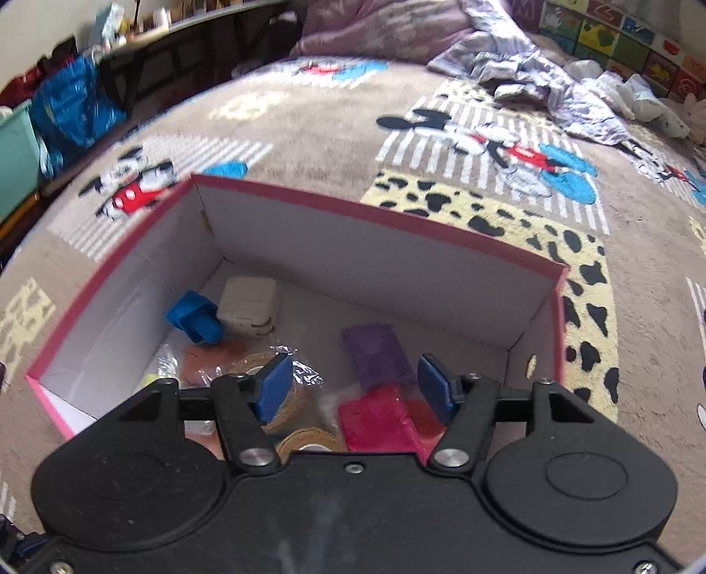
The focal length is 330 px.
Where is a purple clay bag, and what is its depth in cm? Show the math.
Location: (378, 357)
Endpoints: (354, 366), (401, 347)
Apparent size = √((401 - 354)² + (366 - 347)²) = 51 px
Actual size ≈ 3.7 cm
Distance from the camera = focal length · actual size / apparent size = 330 · 3.7 / 51 = 23.9 cm
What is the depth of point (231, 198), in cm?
23.3
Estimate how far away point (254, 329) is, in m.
0.238
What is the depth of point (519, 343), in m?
0.219
